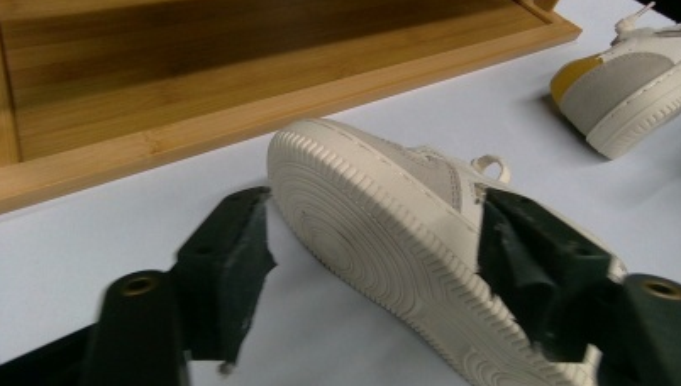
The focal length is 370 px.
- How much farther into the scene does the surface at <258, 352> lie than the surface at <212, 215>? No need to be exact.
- ~0.07 metres
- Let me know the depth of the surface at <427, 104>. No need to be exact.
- ~0.27 metres
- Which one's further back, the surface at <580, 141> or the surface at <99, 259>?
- the surface at <580, 141>
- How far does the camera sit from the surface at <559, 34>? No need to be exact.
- ~0.34 metres
